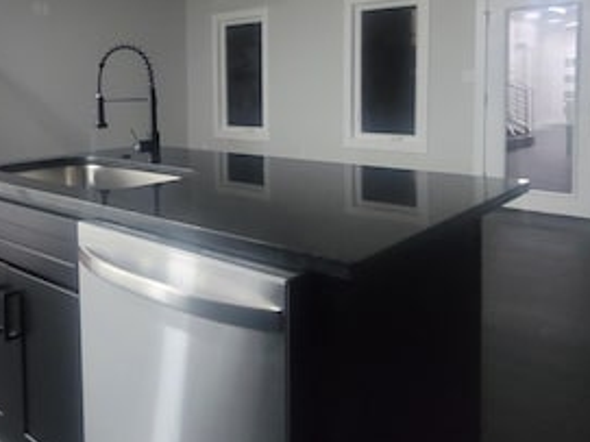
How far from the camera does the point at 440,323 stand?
142cm

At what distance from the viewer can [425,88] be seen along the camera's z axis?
5558 millimetres

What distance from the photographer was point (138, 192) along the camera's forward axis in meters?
1.50

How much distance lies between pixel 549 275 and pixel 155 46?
5047 millimetres

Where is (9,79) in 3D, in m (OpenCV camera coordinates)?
(-2.97, -1.46, 5.17)

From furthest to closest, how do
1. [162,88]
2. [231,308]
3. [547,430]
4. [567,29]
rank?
1. [162,88]
2. [567,29]
3. [547,430]
4. [231,308]

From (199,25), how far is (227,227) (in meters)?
6.48

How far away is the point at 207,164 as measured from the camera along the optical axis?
203 cm

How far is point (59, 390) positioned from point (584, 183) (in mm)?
4672

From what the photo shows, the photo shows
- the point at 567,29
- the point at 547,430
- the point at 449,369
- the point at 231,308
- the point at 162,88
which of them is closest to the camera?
the point at 231,308

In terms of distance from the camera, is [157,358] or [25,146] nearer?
[157,358]

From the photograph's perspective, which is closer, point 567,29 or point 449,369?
point 449,369

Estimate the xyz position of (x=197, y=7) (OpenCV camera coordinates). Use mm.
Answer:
(-1337, -2871, 6860)

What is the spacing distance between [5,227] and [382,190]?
3.76 feet

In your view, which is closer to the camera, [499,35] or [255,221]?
[255,221]

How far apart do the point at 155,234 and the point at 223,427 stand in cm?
41

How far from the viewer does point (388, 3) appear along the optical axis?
18.3 feet

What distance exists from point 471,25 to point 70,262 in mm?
4769

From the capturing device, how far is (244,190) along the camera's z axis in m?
1.55

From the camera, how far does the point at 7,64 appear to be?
5108mm

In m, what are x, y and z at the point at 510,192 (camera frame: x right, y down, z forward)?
(0.56, -0.10, 1.57)

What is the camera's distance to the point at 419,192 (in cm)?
156

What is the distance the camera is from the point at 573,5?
4.71 metres
